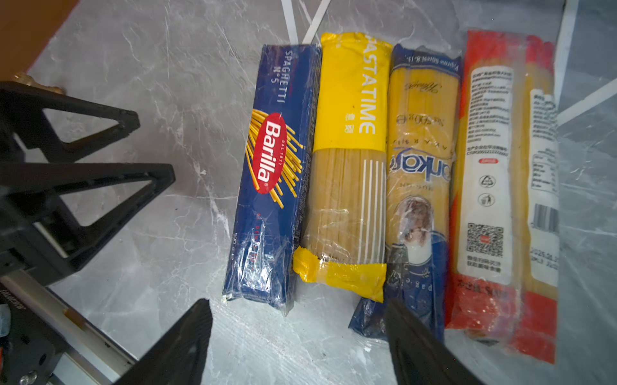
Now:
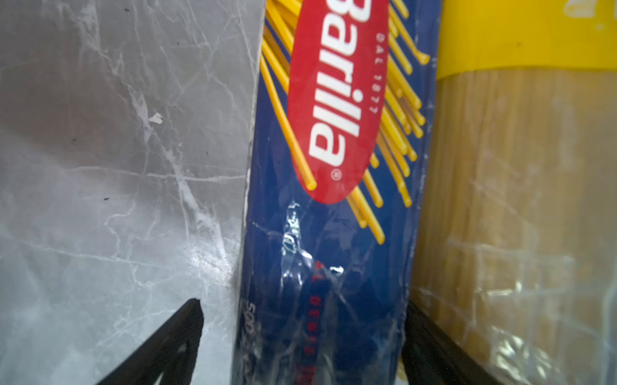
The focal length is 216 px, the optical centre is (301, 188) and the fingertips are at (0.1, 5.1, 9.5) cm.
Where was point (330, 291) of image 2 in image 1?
[262, 223]
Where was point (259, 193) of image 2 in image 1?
[241, 193]
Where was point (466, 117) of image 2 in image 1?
[317, 165]
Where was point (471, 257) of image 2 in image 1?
[318, 214]
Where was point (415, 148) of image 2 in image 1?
[298, 176]
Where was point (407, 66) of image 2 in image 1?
[294, 149]
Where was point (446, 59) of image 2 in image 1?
[314, 145]
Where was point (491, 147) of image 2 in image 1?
[324, 175]
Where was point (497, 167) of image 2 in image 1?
[325, 182]
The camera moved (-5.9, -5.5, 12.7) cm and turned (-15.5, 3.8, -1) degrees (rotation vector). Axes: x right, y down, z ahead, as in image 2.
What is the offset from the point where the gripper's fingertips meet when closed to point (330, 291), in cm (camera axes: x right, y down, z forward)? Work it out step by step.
In image 1: (262, 223)
Lens distortion: small
With the camera's turn undone = (262, 223) rotated by (15.5, -3.8, 1) degrees = (247, 163)
Parallax in y = 163 - 291 = -128 px
Pixels from centre = 163 - 188 = -25 px
Depth = (focal length · move down - pixels from centre · move ahead) / parallax = (216 · (-5.5) - (-25) · 12.7) / (-128) = (-1188 - (-317.5)) / (-128) = -870.5 / (-128) = 6.8 cm
Right of the camera ≈ 0.9 cm
Down from the camera ≈ 3.0 cm
Offset = (right, down, depth) - fingertips = (0.9, 3.0, 6.8) - (0.1, 5.1, 9.5) = (0.8, -2.1, -2.7) cm
Would the fingertips close on that exact spot? no
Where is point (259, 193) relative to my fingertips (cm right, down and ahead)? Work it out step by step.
In image 1: (241, 193)
Lens distortion: small
With the camera's turn undone = (241, 193) rotated by (15.5, -3.8, 1) degrees = (223, 132)
Parallax in y = 132 - 193 = -61 px
Pixels from centre = 132 - 188 = -56 px
Depth = (focal length · move down - pixels from centre · move ahead) / parallax = (216 · (-5.5) - (-56) · 12.7) / (-61) = (-1188 - (-711.2)) / (-61) = -476.8 / (-61) = 7.8 cm
Right of the camera = (x - centre x) · depth / focal length = (259 - 301) · 7.8 / 216 = -1.5 cm
Down from the camera = (y - centre y) · depth / focal length = (193 - 188) · 7.8 / 216 = 0.2 cm
Offset = (right, down, depth) - fingertips = (-1.5, 0.2, 7.8) - (0.1, 5.1, 9.5) = (-1.6, -4.9, -1.7) cm
Would the fingertips close on that exact spot? no
